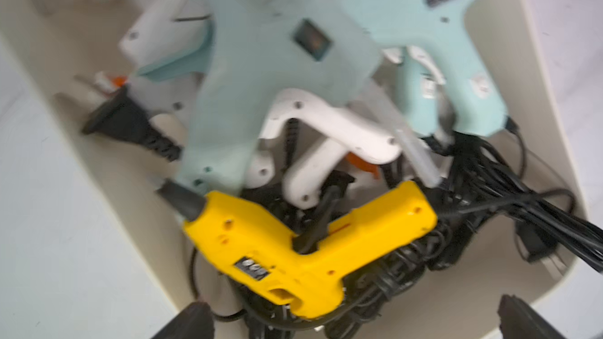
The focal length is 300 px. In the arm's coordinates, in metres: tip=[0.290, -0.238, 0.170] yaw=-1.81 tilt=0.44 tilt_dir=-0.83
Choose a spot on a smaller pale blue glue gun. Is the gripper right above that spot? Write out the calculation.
Smaller pale blue glue gun: at (429, 23)
Spot straight below the gripper: (309, 216)
Error right in the image ≈ 0.071 m
Error up in the image ≈ 0.103 m
Image right, in the arm's axes = (cos(yaw), sin(yaw)) = (cos(-1.81), sin(-1.81)) = (-0.237, -0.972)
Image up, in the arm's axes = (-sin(yaw), cos(yaw)) = (0.972, -0.237)
Move = error right * image right + error up * image up = 0.071 * (-0.237, -0.972) + 0.103 * (0.972, -0.237) = (0.083, -0.093) m
New position = tip + move = (0.290, -0.238) + (0.083, -0.093) = (0.373, -0.331) m
Distance to move = sqrt(0.083^2 + (-0.093)^2) = 0.125 m
Lined up (within 0.02 m)? 0.125 >= 0.02, so no
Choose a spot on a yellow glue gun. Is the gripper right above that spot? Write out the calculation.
Yellow glue gun: at (314, 243)
Spot straight below the gripper: (309, 216)
Error right in the image ≈ 0.001 m
Error up in the image ≈ -0.013 m
Image right, in the arm's axes = (cos(yaw), sin(yaw)) = (cos(-1.81), sin(-1.81)) = (-0.237, -0.972)
Image up, in the arm's axes = (-sin(yaw), cos(yaw)) = (0.972, -0.237)
Move = error right * image right + error up * image up = 0.001 * (-0.237, -0.972) + (-0.013) * (0.972, -0.237) = (-0.013, 0.002) m
New position = tip + move = (0.290, -0.238) + (-0.013, 0.002) = (0.277, -0.236) m
Distance to move = sqrt((-0.013)^2 + 0.002^2) = 0.013 m
Lined up (within 0.02 m)? 0.013 < 0.02, so yes
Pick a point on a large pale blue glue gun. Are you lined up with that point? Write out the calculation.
Large pale blue glue gun: at (266, 23)
Spot straight below the gripper: (309, 216)
Error right in the image ≈ -0.021 m
Error up in the image ≈ 0.095 m
Image right, in the arm's axes = (cos(yaw), sin(yaw)) = (cos(-1.81), sin(-1.81)) = (-0.237, -0.972)
Image up, in the arm's axes = (-sin(yaw), cos(yaw)) = (0.972, -0.237)
Move = error right * image right + error up * image up = -0.021 * (-0.237, -0.972) + 0.095 * (0.972, -0.237) = (0.097, -0.002) m
New position = tip + move = (0.290, -0.238) + (0.097, -0.002) = (0.387, -0.240) m
Distance to move = sqrt(0.097^2 + (-0.002)^2) = 0.097 m
Lined up (within 0.02 m)? 0.097 >= 0.02, so no
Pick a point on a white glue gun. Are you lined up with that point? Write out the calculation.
White glue gun: at (323, 130)
Spot straight below the gripper: (309, 216)
Error right in the image ≈ 0.009 m
Error up in the image ≈ 0.046 m
Image right, in the arm's axes = (cos(yaw), sin(yaw)) = (cos(-1.81), sin(-1.81)) = (-0.237, -0.972)
Image up, in the arm's axes = (-sin(yaw), cos(yaw)) = (0.972, -0.237)
Move = error right * image right + error up * image up = 0.009 * (-0.237, -0.972) + 0.046 * (0.972, -0.237) = (0.043, -0.020) m
New position = tip + move = (0.290, -0.238) + (0.043, -0.020) = (0.333, -0.258) m
Distance to move = sqrt(0.043^2 + (-0.020)^2) = 0.047 m
Lined up (within 0.02 m)? 0.047 >= 0.02, so no
